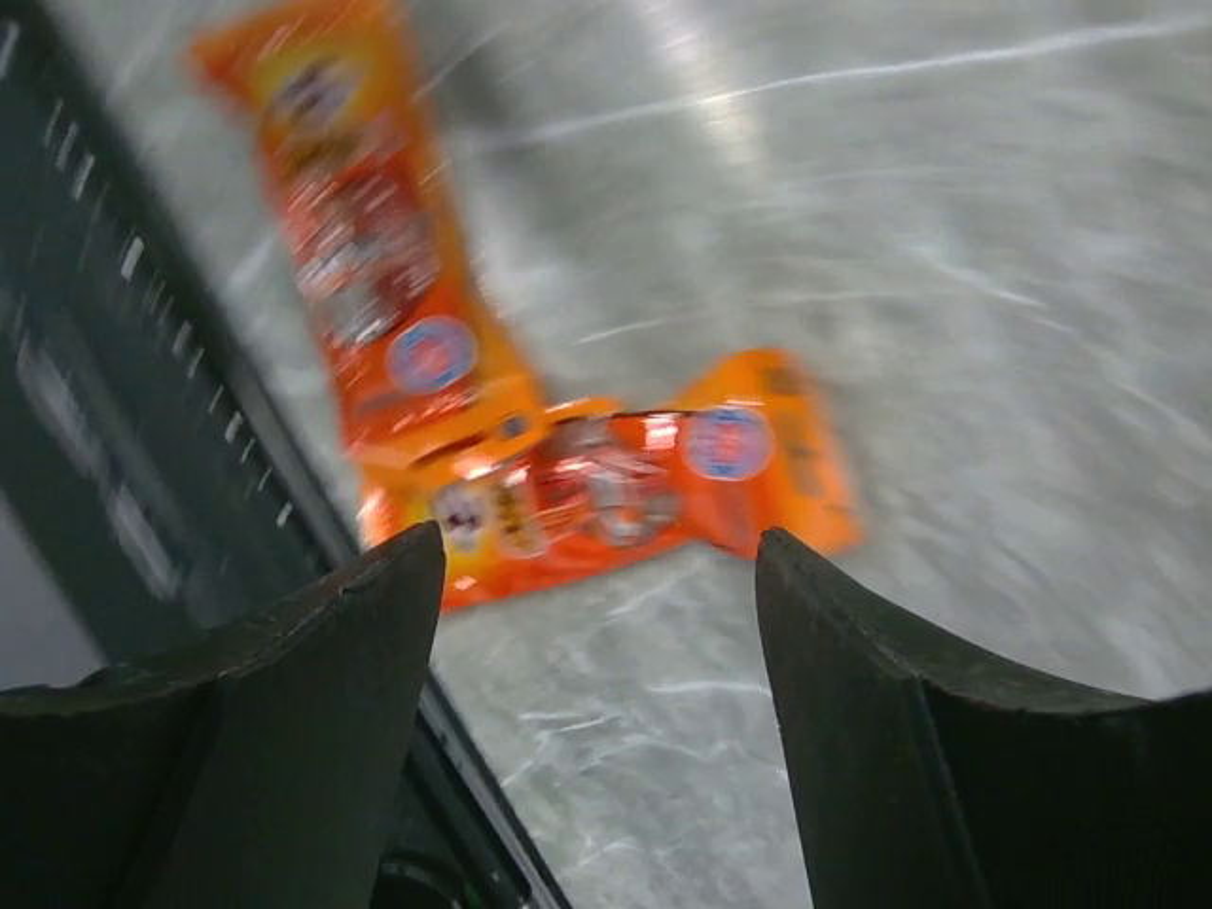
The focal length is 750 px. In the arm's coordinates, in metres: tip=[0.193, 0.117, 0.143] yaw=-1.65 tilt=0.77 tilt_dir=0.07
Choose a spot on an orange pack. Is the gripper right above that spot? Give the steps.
Orange pack: pixel (739, 459)
Where the gripper would land: (654, 469)
Offset right in the picture ≈ 0.029 m
Offset up in the picture ≈ 0.003 m
Picture right, in the arm's axes = (cos(yaw), sin(yaw)) = (cos(-1.65), sin(-1.65)) = (-0.079, -0.997)
Picture up, in the arm's axes = (-sin(yaw), cos(yaw)) = (0.997, -0.079)
Move = offset right × picture right + offset up × picture up = 0.029 × (-0.079, -0.997) + 0.003 × (0.997, -0.079) = (0.001, -0.029) m
New position = tip + move = (0.193, 0.117) + (0.001, -0.029) = (0.194, 0.088) m
Length of the move = √(0.001² + (-0.029)²) = 0.029 m
Lined up (within 0.02 m)? 0.029 ≥ 0.02, so no
